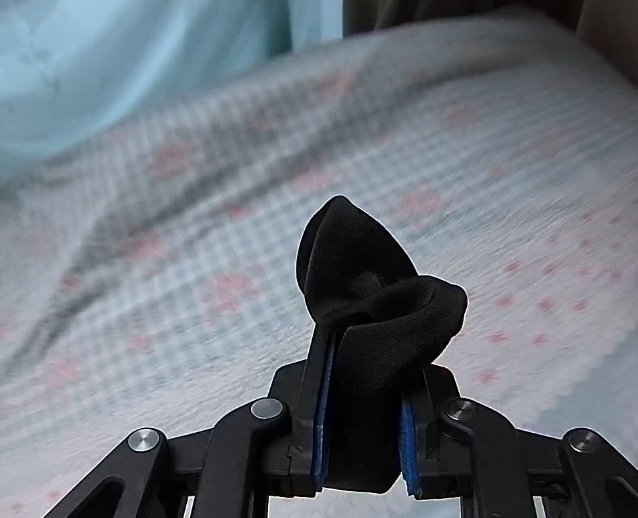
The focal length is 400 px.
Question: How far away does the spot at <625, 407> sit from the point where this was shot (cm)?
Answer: Approx. 26.1 centimetres

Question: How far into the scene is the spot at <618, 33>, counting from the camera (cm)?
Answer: Approx. 57.2 centimetres

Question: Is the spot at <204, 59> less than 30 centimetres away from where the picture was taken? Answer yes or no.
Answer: No

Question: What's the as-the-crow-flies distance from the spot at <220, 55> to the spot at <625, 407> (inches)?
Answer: Approx. 32.3 inches

